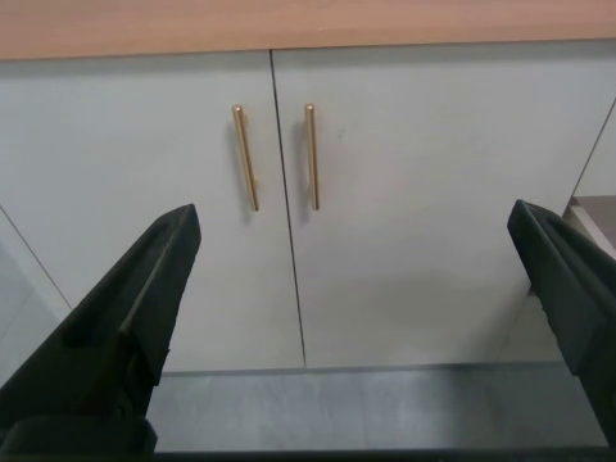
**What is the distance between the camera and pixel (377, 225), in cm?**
61.8

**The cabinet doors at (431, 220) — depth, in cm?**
61.1

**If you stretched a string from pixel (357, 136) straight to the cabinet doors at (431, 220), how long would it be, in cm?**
18.4

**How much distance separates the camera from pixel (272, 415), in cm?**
92.8

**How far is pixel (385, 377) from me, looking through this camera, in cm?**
97.5

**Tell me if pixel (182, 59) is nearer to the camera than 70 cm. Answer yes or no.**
yes

